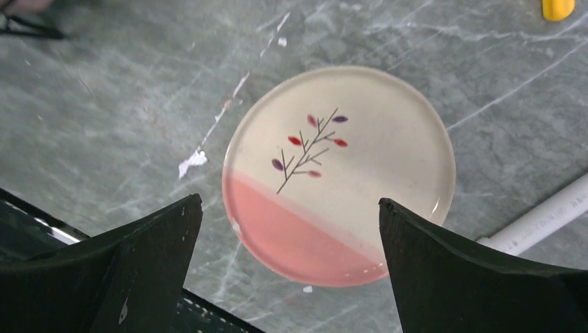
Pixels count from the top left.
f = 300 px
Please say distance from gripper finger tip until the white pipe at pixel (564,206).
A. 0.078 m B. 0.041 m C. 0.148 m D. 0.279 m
D.
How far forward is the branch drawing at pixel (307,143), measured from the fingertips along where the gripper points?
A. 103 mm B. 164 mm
A.
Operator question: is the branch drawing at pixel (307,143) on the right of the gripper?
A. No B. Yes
B.
